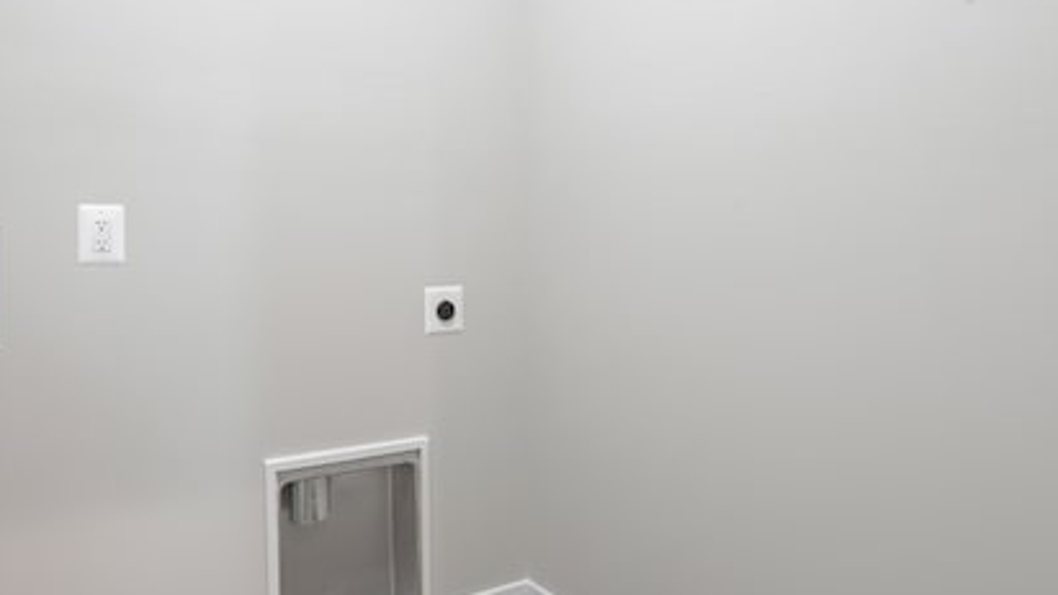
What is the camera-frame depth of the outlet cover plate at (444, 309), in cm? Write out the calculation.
Edge pixels: (443, 285), (443, 333)
Actual size across the line of sight ≈ 13.4 cm
Apparent size = 333 - 285 = 48 px
Focal length ≈ 750 px
Distance = focal length · actual size / apparent size = 750 · 13.4 / 48 = 209.4 cm
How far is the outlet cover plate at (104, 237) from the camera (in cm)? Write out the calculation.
Edge pixels: (101, 203), (101, 264)
Actual size across the line of sight ≈ 13.1 cm
Apparent size = 264 - 203 = 61 px
Distance = focal length · actual size / apparent size = 750 · 13.1 / 61 = 161.1 cm
